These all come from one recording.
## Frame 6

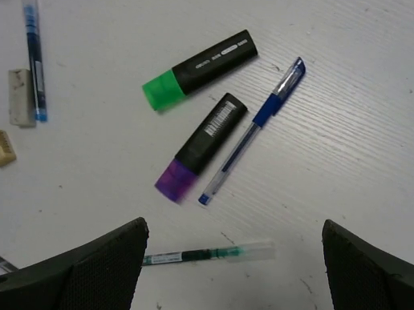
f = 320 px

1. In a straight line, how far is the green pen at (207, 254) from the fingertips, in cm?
13.8
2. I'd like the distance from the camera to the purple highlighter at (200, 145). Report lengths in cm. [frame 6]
26.8
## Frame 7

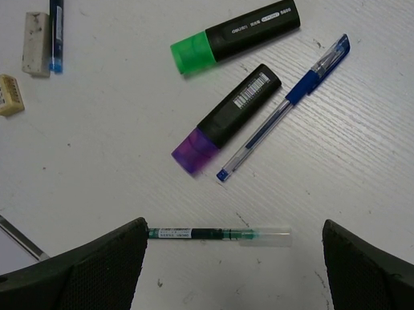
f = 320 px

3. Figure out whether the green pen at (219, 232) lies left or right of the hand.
left
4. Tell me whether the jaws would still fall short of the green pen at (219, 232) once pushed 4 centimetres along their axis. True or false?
true
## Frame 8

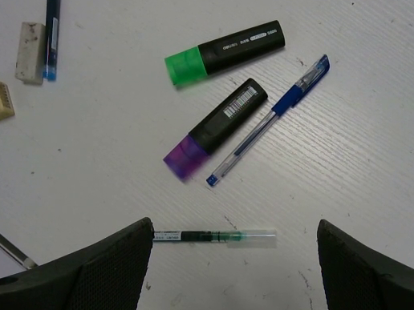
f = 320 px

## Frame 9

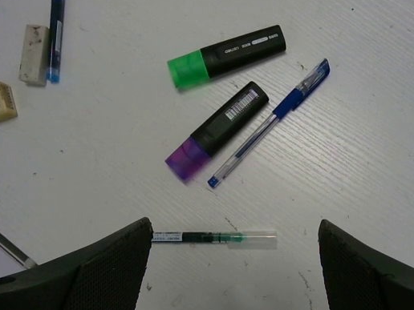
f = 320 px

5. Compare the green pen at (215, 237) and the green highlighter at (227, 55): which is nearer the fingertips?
green pen
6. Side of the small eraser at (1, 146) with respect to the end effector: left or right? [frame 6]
left
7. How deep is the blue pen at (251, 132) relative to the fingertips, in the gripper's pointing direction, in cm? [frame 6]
13.0
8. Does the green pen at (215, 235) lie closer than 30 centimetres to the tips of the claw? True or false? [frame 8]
true
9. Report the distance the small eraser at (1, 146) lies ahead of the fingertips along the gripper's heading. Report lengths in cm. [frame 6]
14.8
